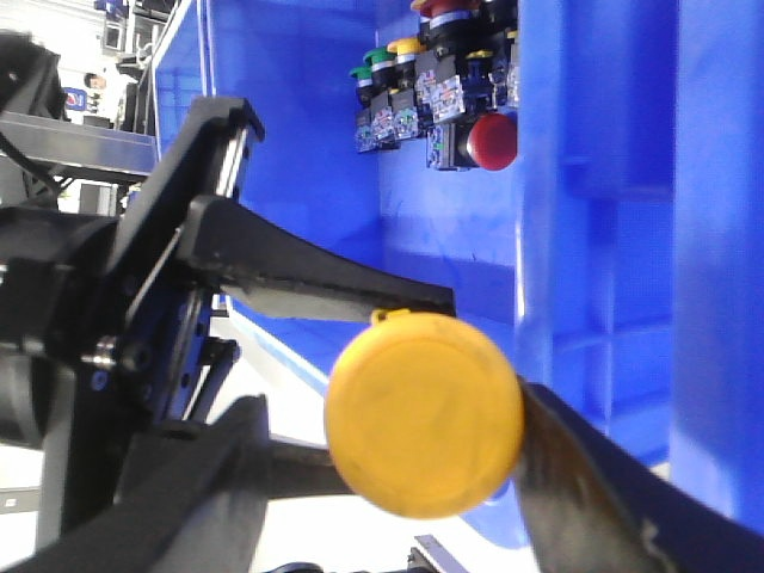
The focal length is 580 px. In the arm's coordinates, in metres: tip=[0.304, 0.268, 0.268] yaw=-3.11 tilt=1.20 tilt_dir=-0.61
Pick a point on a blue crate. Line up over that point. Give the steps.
Blue crate: pixel (550, 247)
Going straight down, the gripper lands at: (390, 433)
Gap right in the image ≈ -0.006 m, after correcting for the viewing angle (in raw pixels, the point is right of the landing spot)
Gap up in the image ≈ 0.045 m
Image right, in the arm's axes = (cos(yaw), sin(yaw)) = (cos(-3.11), sin(-3.11)) = (-1.000, -0.032)
Image up, in the arm's axes = (-sin(yaw), cos(yaw)) = (0.032, -1.000)
Move = gap right * image right + gap up * image up = -0.006 * (-1.000, -0.032) + 0.045 * (0.032, -1.000) = (0.007, -0.045) m
Target = tip + move = (0.304, 0.268) + (0.007, -0.045) = (0.311, 0.223) m
Distance to move = sqrt(0.007^2 + (-0.045)^2) = 0.046 m
Lined up to begin with (within 0.02 m)? 0.046 >= 0.02, so no
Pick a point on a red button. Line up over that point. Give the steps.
Red button: pixel (492, 142)
Going straight down, the gripper lands at: (390, 433)
Gap right in the image ≈ -0.175 m, after correcting for the viewing angle (in raw pixels, the point is right of the landing spot)
Gap up in the image ≈ 0.174 m
Image right, in the arm's axes = (cos(yaw), sin(yaw)) = (cos(-3.11), sin(-3.11)) = (-1.000, -0.032)
Image up, in the arm's axes = (-sin(yaw), cos(yaw)) = (0.032, -1.000)
Move = gap right * image right + gap up * image up = -0.175 * (-1.000, -0.032) + 0.174 * (0.032, -1.000) = (0.181, -0.168) m
Target = tip + move = (0.304, 0.268) + (0.181, -0.168) = (0.485, 0.100) m
Distance to move = sqrt(0.181^2 + (-0.168)^2) = 0.247 m
Lined up to begin with (within 0.02 m)? 0.247 >= 0.02, so no
